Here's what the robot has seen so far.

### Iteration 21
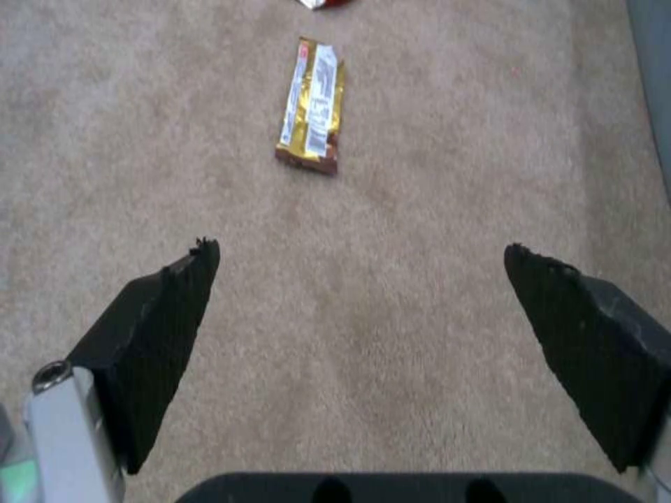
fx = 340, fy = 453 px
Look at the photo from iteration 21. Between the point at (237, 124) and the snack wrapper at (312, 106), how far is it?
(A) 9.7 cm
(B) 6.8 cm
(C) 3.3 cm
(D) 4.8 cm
(A) 9.7 cm

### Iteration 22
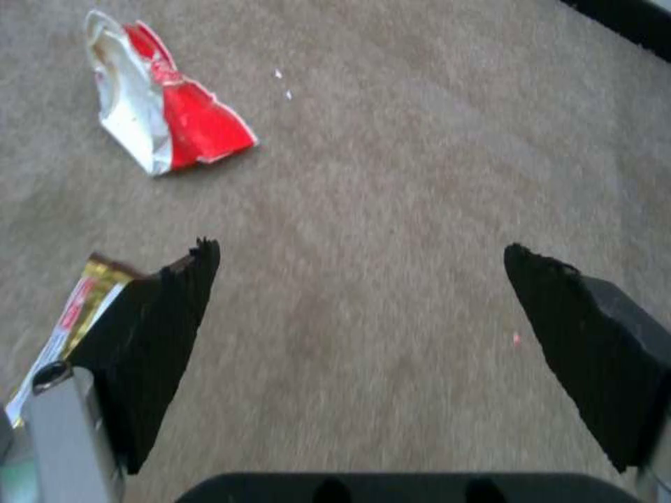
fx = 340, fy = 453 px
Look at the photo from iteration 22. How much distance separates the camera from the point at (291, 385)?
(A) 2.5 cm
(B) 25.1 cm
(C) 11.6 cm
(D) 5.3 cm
(B) 25.1 cm
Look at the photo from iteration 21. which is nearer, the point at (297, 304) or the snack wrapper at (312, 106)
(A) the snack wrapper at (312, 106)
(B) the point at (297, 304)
(B) the point at (297, 304)
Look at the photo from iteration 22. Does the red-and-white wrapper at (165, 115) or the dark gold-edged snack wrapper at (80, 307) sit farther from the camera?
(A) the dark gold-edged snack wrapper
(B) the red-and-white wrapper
(B) the red-and-white wrapper
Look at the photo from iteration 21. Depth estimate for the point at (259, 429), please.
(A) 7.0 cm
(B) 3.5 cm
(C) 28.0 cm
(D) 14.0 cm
(C) 28.0 cm
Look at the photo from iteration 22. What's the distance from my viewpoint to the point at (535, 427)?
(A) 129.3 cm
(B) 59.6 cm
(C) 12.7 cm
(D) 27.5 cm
(D) 27.5 cm
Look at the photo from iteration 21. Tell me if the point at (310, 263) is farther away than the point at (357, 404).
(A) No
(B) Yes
(B) Yes
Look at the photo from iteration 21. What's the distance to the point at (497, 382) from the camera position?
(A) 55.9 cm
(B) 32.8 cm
(B) 32.8 cm
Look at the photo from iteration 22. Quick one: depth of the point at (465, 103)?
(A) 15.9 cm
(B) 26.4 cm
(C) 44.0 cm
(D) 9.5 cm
(C) 44.0 cm
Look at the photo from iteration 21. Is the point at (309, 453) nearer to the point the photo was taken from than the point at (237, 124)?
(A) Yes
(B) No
(A) Yes
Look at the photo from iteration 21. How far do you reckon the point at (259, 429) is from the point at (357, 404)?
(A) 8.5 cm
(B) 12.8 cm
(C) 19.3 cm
(A) 8.5 cm
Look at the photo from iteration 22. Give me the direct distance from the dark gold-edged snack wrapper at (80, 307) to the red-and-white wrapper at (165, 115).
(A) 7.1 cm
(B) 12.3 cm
(B) 12.3 cm
